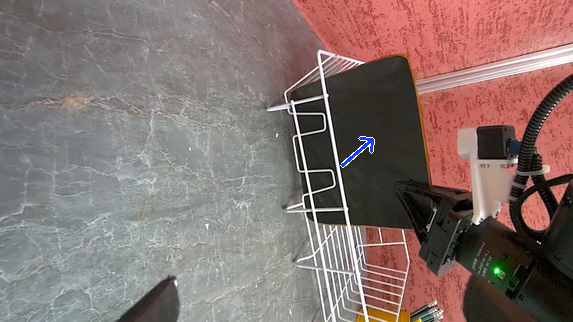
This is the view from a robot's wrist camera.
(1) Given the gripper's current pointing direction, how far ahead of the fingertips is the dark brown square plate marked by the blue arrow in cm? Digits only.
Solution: 27
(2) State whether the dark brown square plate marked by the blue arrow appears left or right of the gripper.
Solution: right
